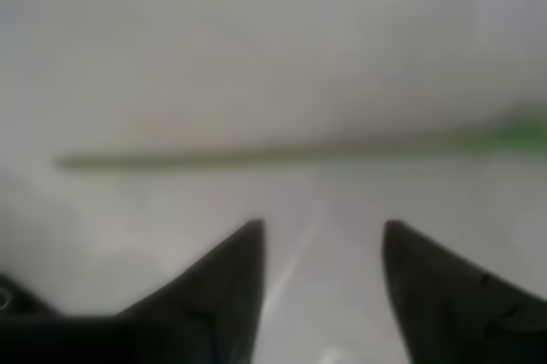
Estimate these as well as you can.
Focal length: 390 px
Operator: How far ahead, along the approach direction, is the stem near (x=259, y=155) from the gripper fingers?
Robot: about 65 mm
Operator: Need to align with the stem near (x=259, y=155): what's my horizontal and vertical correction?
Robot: left by 23 mm, up by 3 mm
